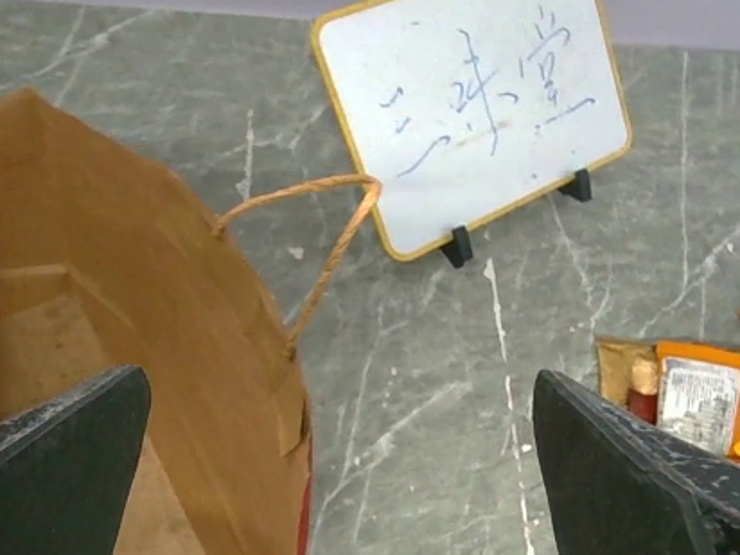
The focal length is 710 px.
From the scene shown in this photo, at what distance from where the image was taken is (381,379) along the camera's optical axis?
59.3cm

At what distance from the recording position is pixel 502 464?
22.84 inches

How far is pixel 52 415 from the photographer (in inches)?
4.27

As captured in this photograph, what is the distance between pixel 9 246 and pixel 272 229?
0.721 ft

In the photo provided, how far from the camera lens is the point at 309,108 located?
69.4 centimetres

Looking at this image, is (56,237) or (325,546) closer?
(56,237)

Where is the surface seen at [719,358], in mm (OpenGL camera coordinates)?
(300, -69, -599)

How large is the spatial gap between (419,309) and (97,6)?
1.448ft

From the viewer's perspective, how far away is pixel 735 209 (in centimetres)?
73.4

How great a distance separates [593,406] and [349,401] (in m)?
0.47

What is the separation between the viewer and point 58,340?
55.7 cm

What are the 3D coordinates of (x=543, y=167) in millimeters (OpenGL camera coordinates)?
(163, 103, -665)

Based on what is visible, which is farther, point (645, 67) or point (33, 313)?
point (645, 67)

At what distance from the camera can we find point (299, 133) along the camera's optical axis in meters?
0.68

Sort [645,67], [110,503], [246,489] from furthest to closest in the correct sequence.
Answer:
[645,67] → [246,489] → [110,503]

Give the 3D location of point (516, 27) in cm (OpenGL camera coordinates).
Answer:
(13.2, 22.4, -63.8)

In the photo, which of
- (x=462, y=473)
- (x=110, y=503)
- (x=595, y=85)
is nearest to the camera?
(x=110, y=503)

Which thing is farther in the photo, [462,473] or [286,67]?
[286,67]

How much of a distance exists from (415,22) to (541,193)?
0.648 ft

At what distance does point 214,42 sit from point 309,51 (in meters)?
0.10

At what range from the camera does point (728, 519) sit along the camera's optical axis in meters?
0.08

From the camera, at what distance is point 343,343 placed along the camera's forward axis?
1.969 feet

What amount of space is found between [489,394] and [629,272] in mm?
197
